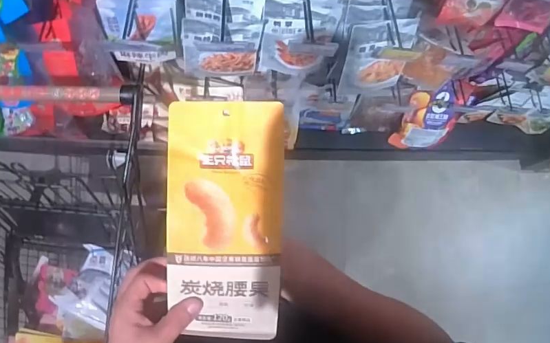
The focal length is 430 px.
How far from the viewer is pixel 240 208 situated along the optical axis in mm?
404

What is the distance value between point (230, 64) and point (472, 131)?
3.224 feet

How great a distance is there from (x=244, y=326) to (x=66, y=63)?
731mm

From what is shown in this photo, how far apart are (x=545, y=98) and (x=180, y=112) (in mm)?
1302

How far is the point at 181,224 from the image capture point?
1.303 feet

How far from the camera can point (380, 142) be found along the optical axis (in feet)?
4.665

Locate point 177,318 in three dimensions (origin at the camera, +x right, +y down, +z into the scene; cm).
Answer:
(-8.9, 14.5, 39.0)

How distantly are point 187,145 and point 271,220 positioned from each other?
0.353 feet

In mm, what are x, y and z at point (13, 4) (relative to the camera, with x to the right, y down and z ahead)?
(-484, -310, 642)

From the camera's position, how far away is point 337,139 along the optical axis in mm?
1390

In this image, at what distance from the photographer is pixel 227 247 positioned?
403 mm

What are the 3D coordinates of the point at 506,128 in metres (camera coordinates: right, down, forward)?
(0.903, -0.135, 1.466)

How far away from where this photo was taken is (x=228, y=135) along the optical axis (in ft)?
1.307

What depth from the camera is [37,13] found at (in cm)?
79.4

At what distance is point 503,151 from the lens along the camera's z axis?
1529 millimetres

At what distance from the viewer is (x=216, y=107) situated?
0.396 metres
